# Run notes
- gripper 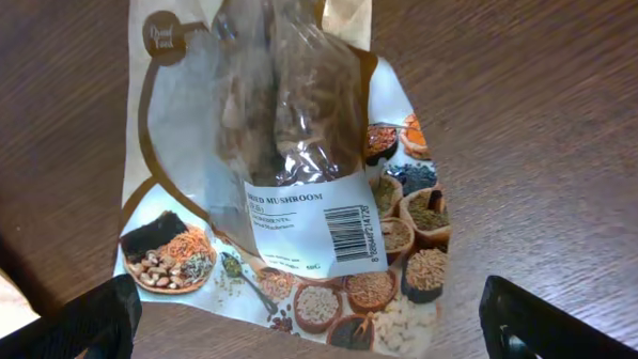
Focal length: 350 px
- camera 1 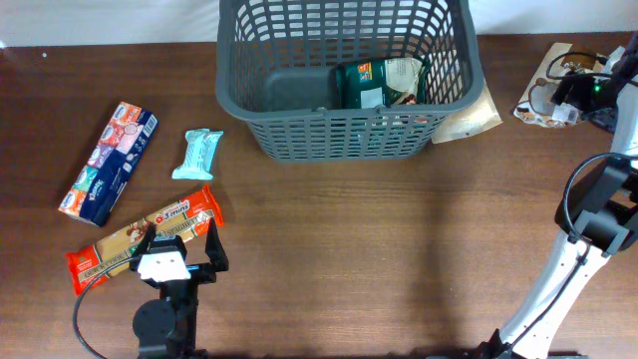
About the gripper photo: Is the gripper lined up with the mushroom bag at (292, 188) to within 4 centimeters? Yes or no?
Yes.
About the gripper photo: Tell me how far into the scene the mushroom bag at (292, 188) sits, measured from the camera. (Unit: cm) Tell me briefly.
About 11.3 centimeters from the camera.
